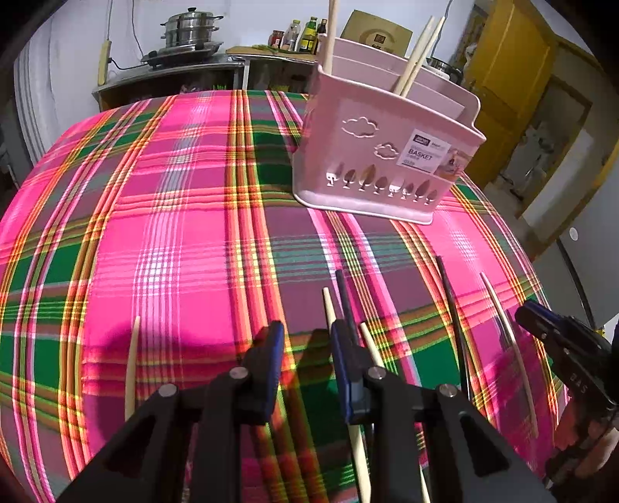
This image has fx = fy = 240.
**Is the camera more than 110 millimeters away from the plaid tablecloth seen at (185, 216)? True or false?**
true

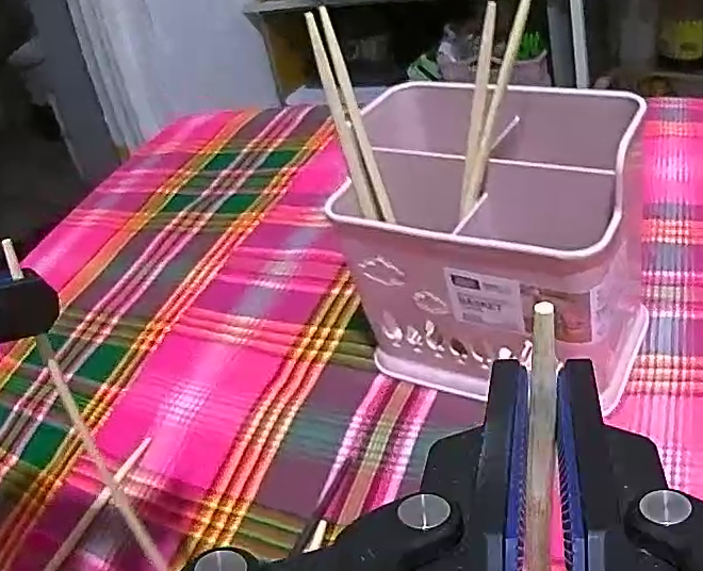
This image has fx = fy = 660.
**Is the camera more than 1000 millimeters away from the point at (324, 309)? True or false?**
false

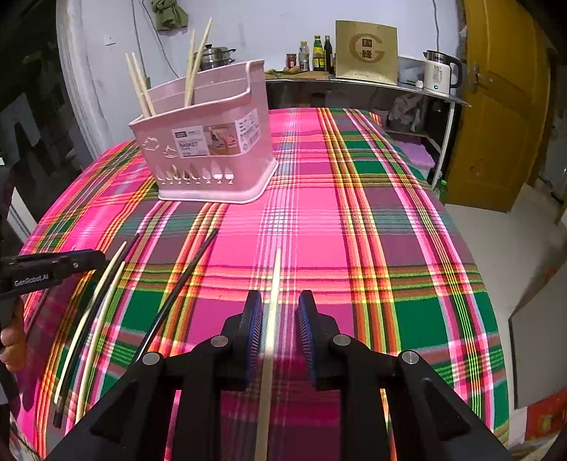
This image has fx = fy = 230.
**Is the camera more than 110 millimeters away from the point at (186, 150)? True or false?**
true

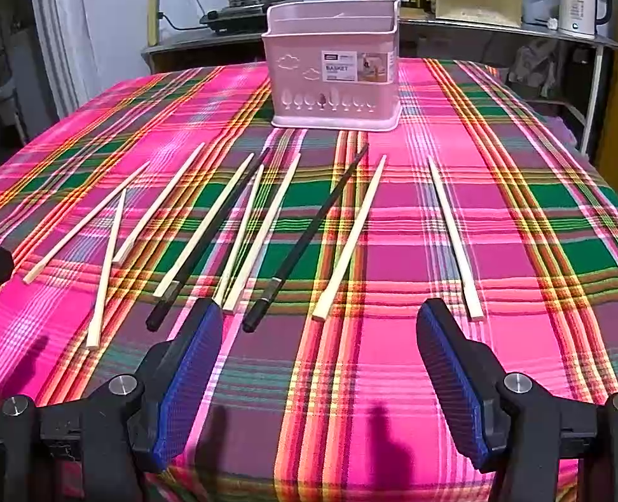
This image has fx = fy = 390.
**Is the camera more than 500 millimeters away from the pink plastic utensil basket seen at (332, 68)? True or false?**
false

